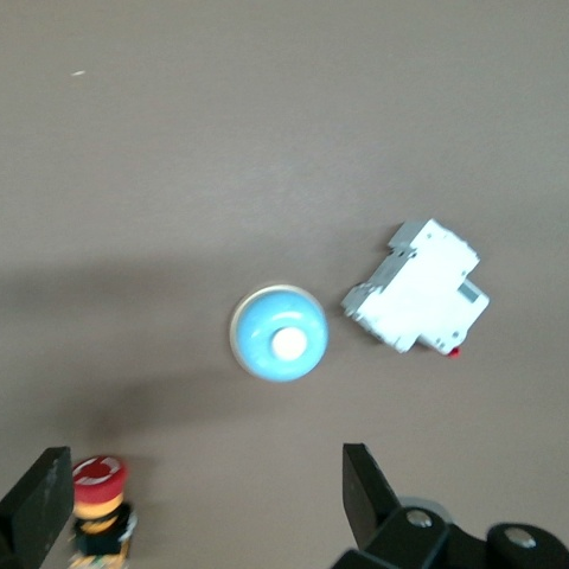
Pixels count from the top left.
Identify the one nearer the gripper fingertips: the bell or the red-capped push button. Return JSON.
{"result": "bell"}

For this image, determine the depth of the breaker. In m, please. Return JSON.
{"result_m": 0.286}

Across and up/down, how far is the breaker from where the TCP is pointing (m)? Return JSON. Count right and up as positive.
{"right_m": 0.124, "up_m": 0.034}

